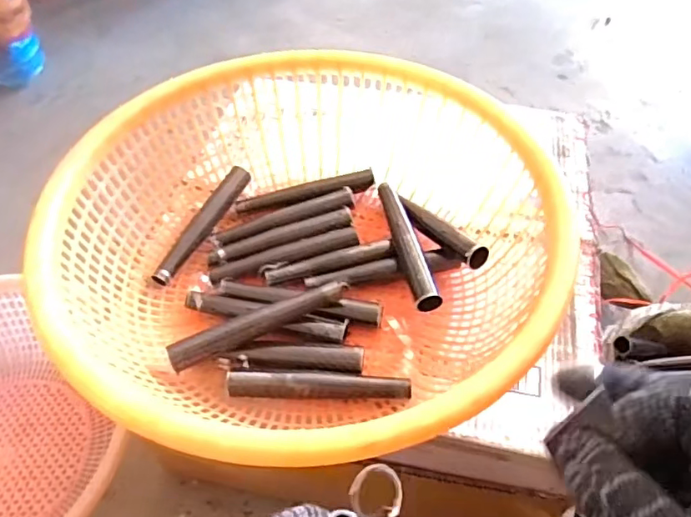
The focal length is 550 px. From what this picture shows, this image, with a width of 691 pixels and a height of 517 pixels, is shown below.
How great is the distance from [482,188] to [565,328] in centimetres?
15.0

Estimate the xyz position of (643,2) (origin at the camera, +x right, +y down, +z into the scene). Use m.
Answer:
(0.749, -0.646, 1.378)

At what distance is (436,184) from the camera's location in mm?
564

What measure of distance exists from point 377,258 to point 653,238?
64.1 centimetres

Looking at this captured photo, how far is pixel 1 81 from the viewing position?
117.4 cm

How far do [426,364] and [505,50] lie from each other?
0.982 m

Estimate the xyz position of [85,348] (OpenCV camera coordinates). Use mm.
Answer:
(-166, 57, 349)

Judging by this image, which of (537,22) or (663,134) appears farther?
(537,22)

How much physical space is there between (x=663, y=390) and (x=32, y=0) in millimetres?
1673

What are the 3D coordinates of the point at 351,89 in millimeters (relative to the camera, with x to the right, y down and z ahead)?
(6, -174, 564)

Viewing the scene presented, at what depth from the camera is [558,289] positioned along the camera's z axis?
36.7 cm

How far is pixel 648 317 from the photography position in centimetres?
73.3

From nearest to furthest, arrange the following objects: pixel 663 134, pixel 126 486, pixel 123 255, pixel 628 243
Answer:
pixel 123 255 → pixel 126 486 → pixel 628 243 → pixel 663 134

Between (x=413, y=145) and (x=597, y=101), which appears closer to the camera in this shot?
(x=413, y=145)

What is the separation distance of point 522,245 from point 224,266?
26.9 cm

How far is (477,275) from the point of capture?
0.510 metres

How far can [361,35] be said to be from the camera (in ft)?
4.268

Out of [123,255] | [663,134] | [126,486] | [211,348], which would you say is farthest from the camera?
[663,134]

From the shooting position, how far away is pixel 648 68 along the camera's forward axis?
1203 millimetres

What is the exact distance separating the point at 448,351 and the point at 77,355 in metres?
0.293

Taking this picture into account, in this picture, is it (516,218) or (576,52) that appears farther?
(576,52)

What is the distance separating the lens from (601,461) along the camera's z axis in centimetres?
20.8

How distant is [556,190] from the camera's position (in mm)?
426
